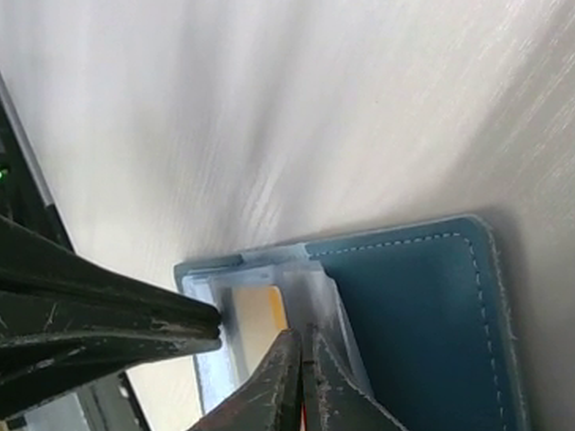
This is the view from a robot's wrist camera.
Is the distance from the camera to the spot at pixel (171, 286) greater than the distance to the spot at pixel (217, 125)? (Y/N)
Y
Given the spot at pixel (435, 326) and the spot at pixel (122, 128), return the one closer to the camera.
spot at pixel (435, 326)
Report the depth value at the spot at pixel (316, 390). In centimeters, please. Just the number.
10.2
Where along the depth axis is the spot at pixel (116, 68), counting from the camera, in centimeters? Just the number.
25.8
